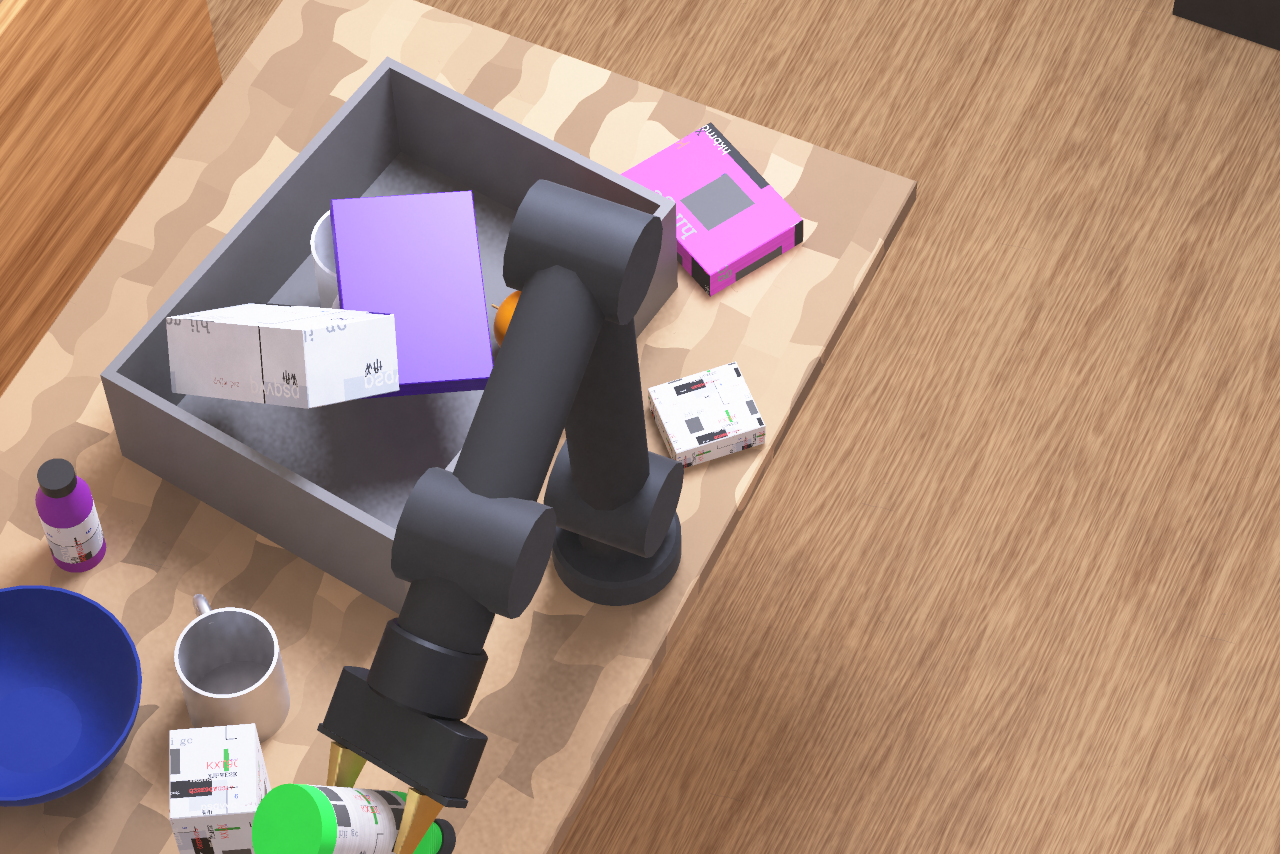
estimated depth of the box located at column 215, row 788 (metres): 2.43
additional distance pixel column 820, row 135 beyond pixel column 224, row 786 (metres): 1.48
pixel column 334, row 195 depth (from camera) (metres): 2.92
3D distance between the mug located at column 232, row 670 and the box located at column 215, row 788 (metres): 0.27
lens-to-mug located at column 232, row 670 distance (metres): 2.70
